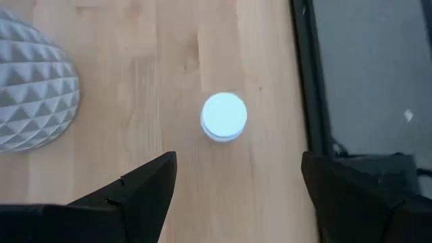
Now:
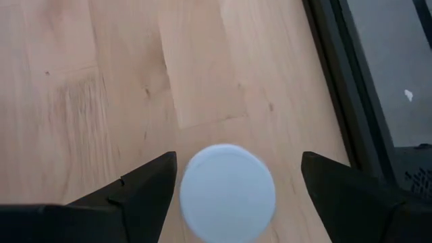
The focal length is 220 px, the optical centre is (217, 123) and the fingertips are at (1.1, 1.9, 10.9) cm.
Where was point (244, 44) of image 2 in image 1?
[249, 44]
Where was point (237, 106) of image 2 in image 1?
[239, 83]
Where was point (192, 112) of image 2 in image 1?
[210, 84]
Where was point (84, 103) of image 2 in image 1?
[145, 70]
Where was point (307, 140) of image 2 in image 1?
[280, 117]
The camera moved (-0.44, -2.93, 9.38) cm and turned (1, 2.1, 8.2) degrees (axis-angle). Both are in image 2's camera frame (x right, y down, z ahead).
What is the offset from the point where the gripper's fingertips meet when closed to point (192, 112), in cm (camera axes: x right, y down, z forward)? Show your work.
In image 1: (210, 84)
Lens distortion: small
Corrected for the turn = (210, 84) rotated by (-1, -2.1, -8.2) degrees = (197, 90)
Shift in y = 90 − 112 = -22 px
Pixels from centre = 90 − 123 = -33 px
Depth = (focal length × move down − pixels from centre × move ahead) ÷ shift = (220 × (-2.93) − (-33) × 9.38) ÷ (-22) = (-644.6 − (-309.54)) ÷ (-22) = -335.06 ÷ (-22) = 15.2 cm
Right of the camera = (x − centre x) × depth ÷ focal length = (192 − 217) × 15.2 ÷ 220 = -1.7 cm
Down from the camera = (y − centre y) × depth ÷ focal length = (112 − 123) × 15.2 ÷ 220 = -0.8 cm
From the fingertips = (right, down, depth) − fingertips = (-1.7, -0.8, 15.2) − (1.1, 1.9, 10.9) = (-2.8, -2.7, 4.3) cm
Between the fingers? no
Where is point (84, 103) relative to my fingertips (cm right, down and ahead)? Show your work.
In image 1: (145, 70)
Lens distortion: small
Corrected for the turn = (145, 70) rotated by (-1, -2.1, -8.2) degrees = (130, 85)
Shift in x = 130 − 84 = 46 px
Pixels from centre = 130 − 217 = -87 px
Depth = (focal length × move right − pixels from centre × move ahead) ÷ shift = (220 × (-0.44) − (-87) × 9.38) ÷ 46 = (-96.8 − (-816.06)) ÷ 46 = 719.26 ÷ 46 = 15.6 cm
Right of the camera = (x − centre x) × depth ÷ focal length = (84 − 217) × 15.6 ÷ 220 = -9.4 cm
Down from the camera = (y − centre y) × depth ÷ focal length = (103 − 123) × 15.6 ÷ 220 = -1.4 cm
From the fingertips = (right, down, depth) − fingertips = (-9.4, -1.4, 15.6) − (1.1, 1.9, 10.9) = (-10.5, -3.3, 4.7) cm
Between the fingers? no
